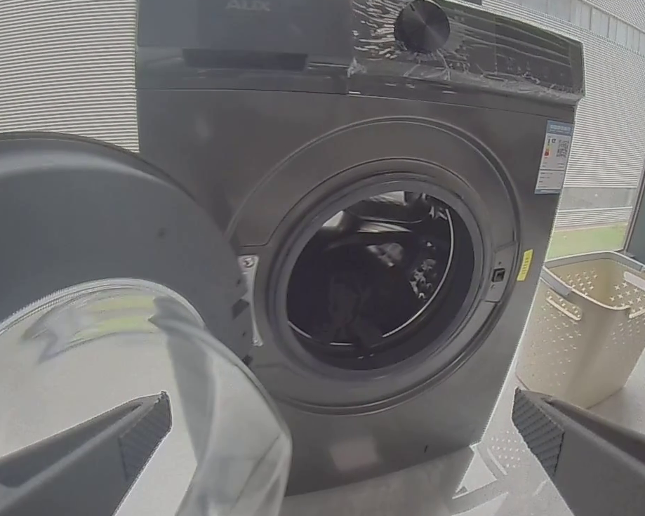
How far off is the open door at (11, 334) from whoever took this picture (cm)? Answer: 15
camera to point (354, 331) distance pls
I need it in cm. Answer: 60
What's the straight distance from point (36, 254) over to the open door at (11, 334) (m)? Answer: 0.04
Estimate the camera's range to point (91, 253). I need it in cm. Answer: 19
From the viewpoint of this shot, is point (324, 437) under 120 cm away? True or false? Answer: True
